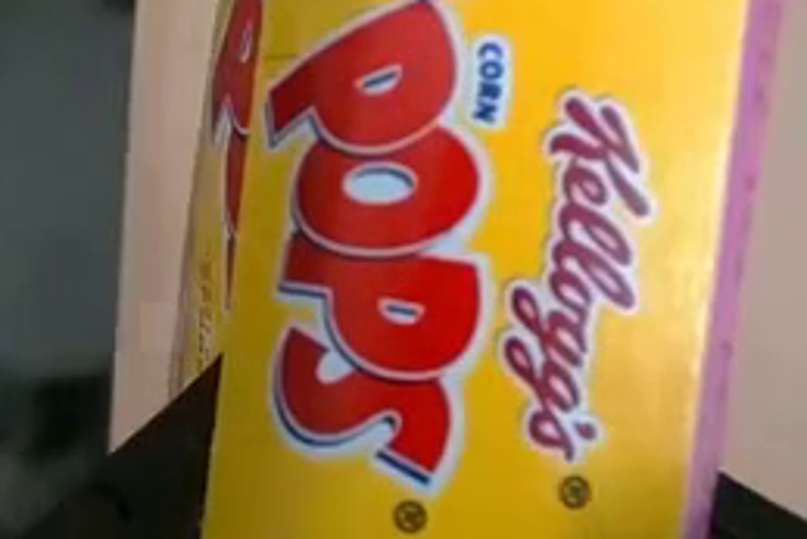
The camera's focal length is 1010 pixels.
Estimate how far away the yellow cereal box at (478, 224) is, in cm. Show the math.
Real size ≈ 3.3 cm
Endpoints: (243, 201), (739, 251)
Apparent size = sqrt((739 - 243)^2 + (251 - 201)^2) = 499 px
Distance = focal length * real size / apparent size = 1010 * 3.3 / 499 = 6.7 cm
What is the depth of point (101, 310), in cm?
143.8
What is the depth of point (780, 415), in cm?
32.7
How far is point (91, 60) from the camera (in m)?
1.620
